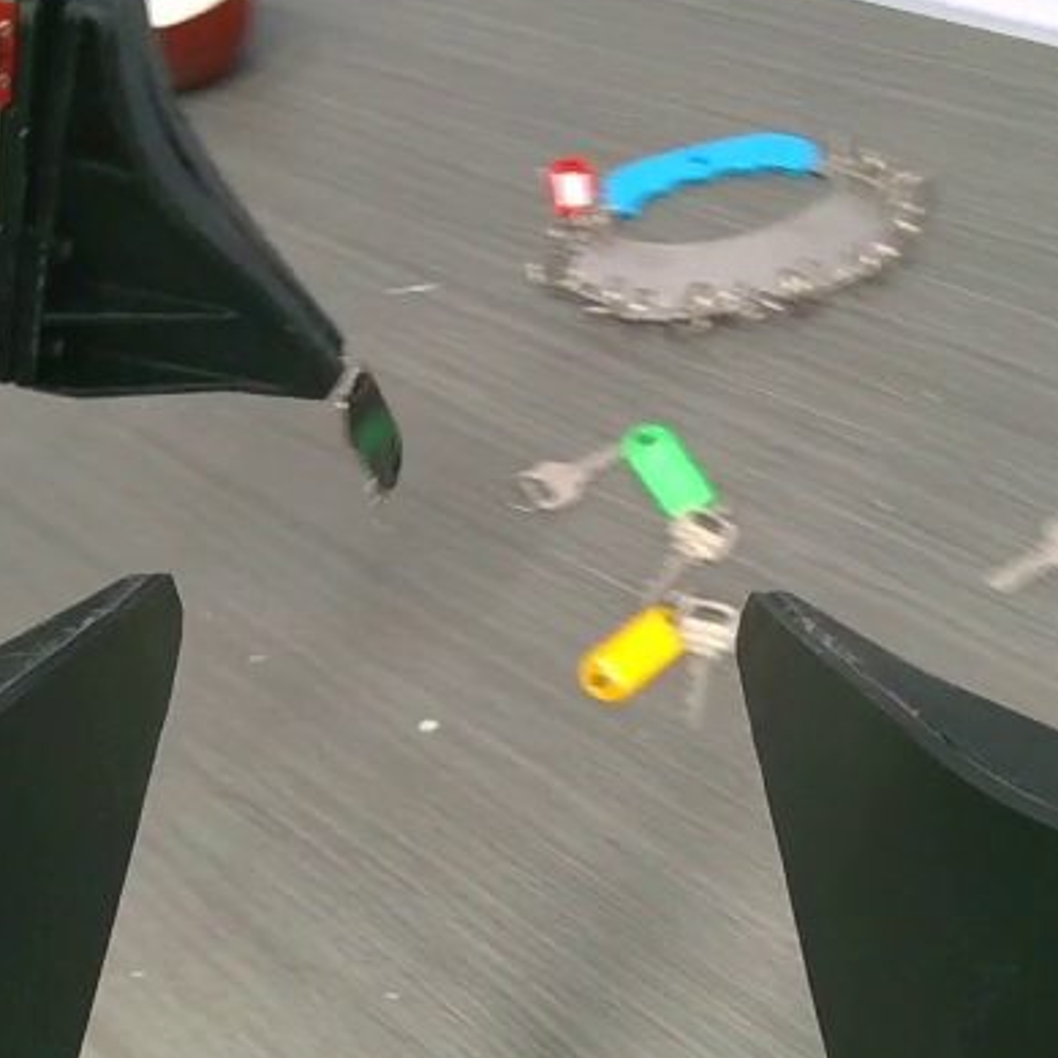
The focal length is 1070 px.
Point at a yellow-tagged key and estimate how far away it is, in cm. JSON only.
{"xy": [645, 645], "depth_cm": 41.2}
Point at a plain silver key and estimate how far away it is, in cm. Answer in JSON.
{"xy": [705, 624], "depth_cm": 41.4}
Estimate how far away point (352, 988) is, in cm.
36.0
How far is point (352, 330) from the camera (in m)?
0.539
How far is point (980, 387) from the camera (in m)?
0.461
